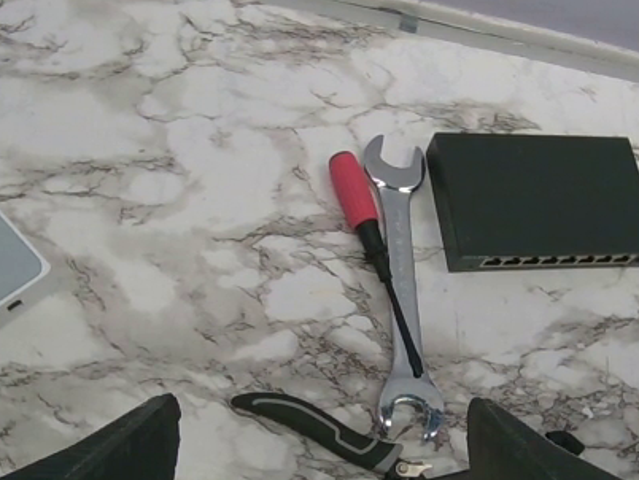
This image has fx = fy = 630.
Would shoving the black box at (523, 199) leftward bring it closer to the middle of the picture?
Yes.

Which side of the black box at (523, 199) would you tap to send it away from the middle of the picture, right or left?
Left.

